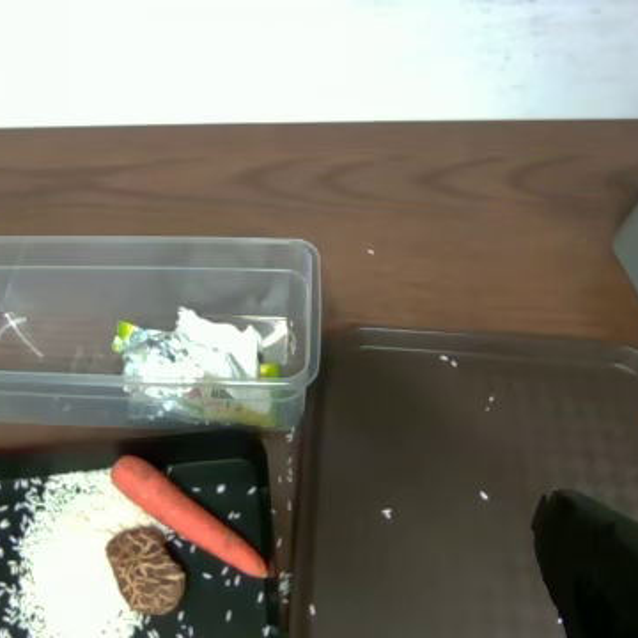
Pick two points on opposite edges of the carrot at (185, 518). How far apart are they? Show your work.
True span ≈ 13.2 cm
Endpoints: (116, 462), (258, 577)
Span in the image = √((258 - 116)² + (577 - 462)²) = 183 px
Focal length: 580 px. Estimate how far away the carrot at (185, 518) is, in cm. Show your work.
Depth = focal length × true span / span in the image = 580 × 13.2 / 183 = 41.8 cm
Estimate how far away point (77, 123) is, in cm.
71.4
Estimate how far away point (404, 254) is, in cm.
57.1
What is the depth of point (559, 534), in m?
0.089
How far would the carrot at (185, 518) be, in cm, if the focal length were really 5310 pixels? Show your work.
Depth = focal length × true span / span in the image = 5310 × 13.2 / 183 = 383.0 cm
